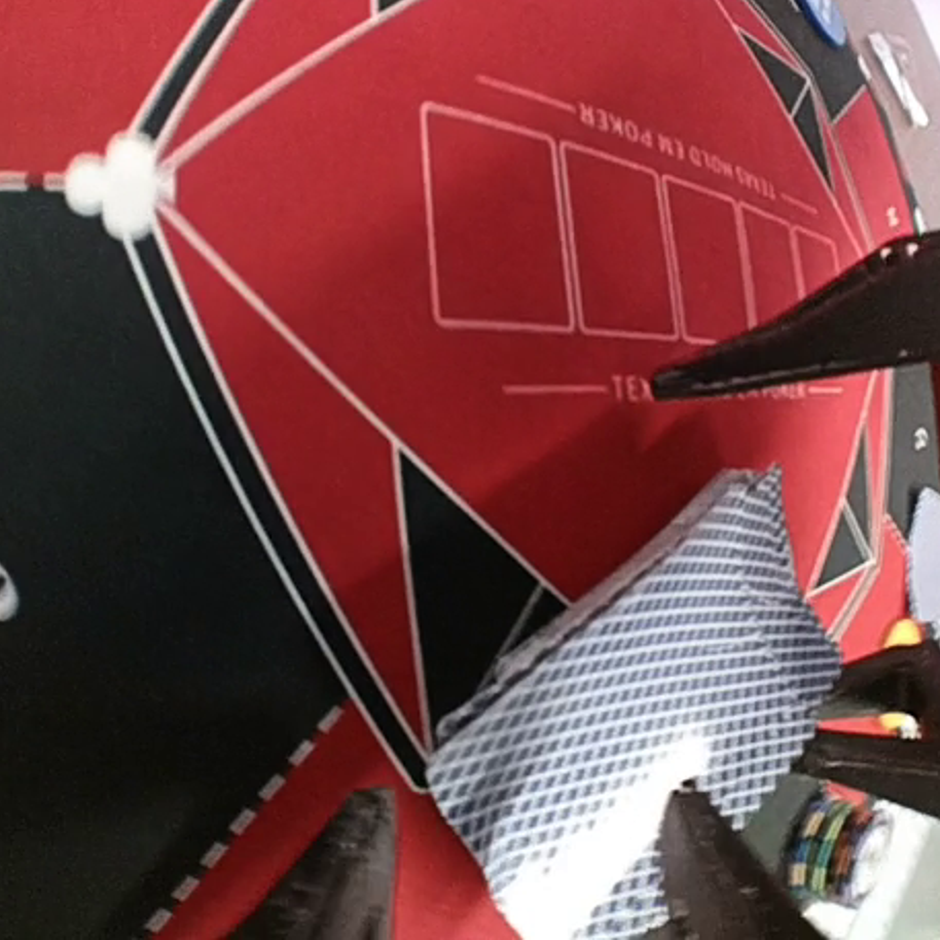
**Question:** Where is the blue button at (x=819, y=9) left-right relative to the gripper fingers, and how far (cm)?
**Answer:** Probably 13.7 centimetres right.

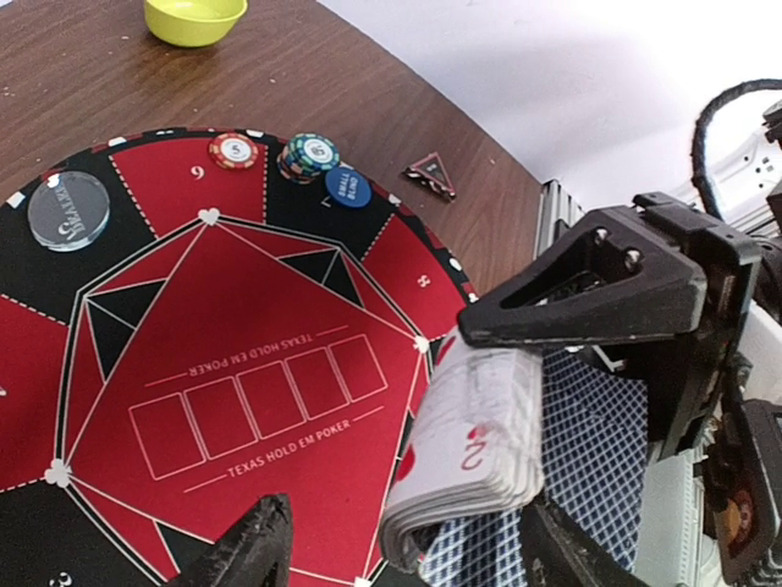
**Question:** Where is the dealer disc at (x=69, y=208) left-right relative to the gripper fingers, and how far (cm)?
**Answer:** Probably 23.1 centimetres left.

